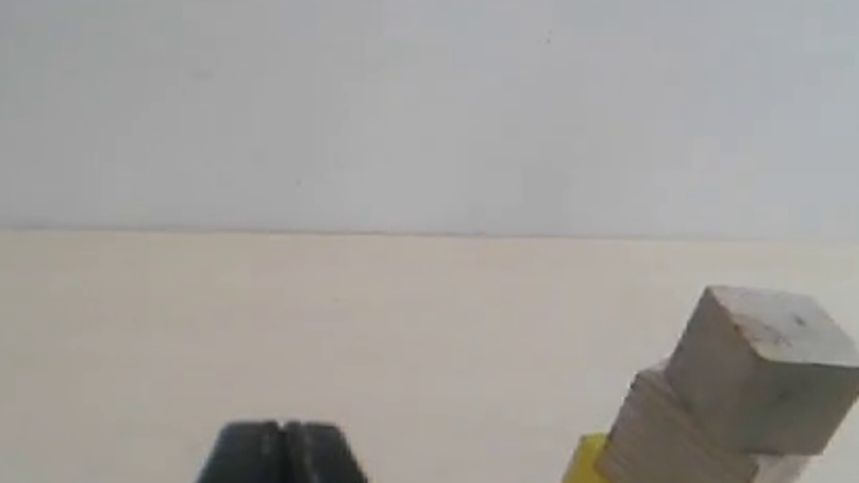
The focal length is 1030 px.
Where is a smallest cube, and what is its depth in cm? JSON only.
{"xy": [767, 370], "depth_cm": 32.0}
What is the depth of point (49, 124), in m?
0.665
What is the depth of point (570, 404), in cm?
63.8
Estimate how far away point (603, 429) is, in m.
0.624
